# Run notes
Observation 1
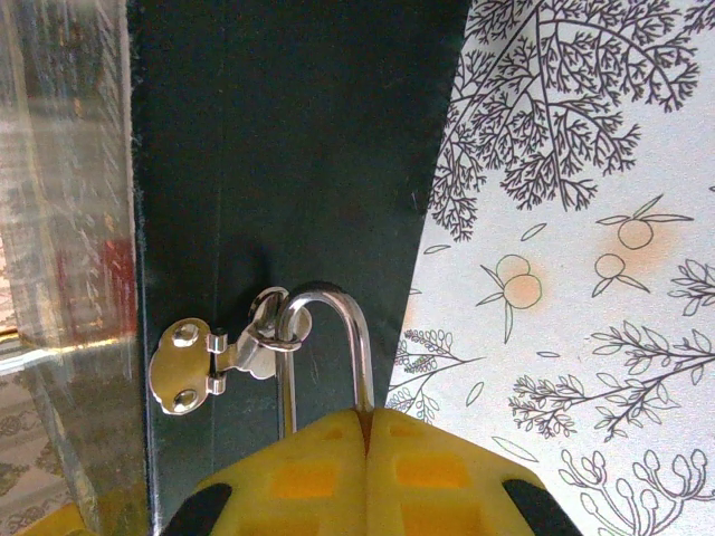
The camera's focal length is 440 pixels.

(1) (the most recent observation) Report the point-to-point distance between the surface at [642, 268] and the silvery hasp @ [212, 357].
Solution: 0.095 meters
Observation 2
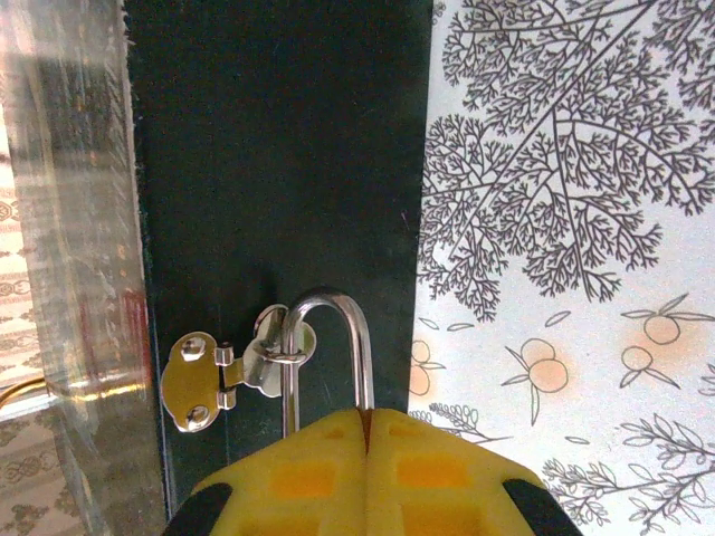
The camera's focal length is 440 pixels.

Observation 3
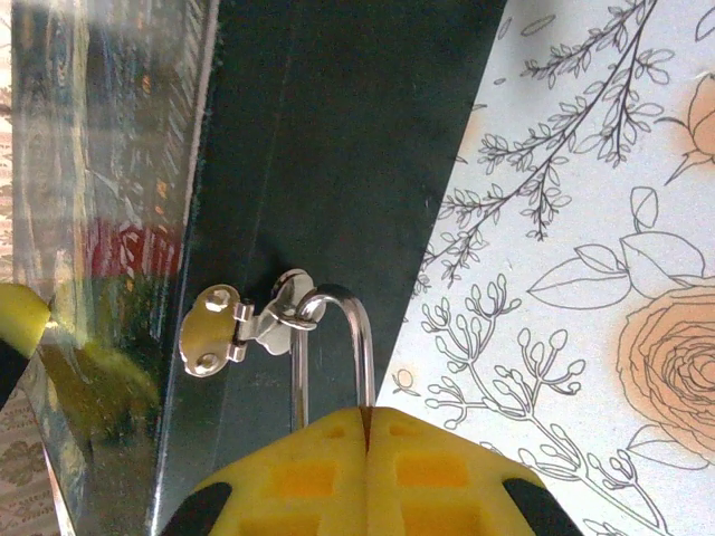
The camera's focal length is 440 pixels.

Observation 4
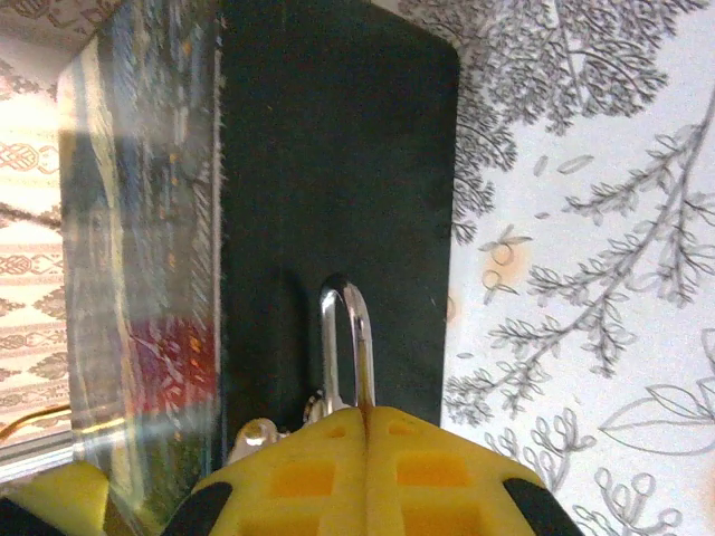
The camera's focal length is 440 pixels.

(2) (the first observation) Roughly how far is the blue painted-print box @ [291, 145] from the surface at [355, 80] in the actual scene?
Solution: The distance is about 0.022 meters.
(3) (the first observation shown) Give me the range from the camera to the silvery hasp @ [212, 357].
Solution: 0.090 meters from the camera.
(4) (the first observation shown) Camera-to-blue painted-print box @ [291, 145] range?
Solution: Maybe 0.089 meters.
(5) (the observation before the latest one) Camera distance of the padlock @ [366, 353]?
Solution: Roughly 0.090 meters from the viewpoint.
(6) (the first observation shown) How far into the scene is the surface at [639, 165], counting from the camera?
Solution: 0.093 meters or so.
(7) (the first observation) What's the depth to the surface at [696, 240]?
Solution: Close to 0.088 meters.
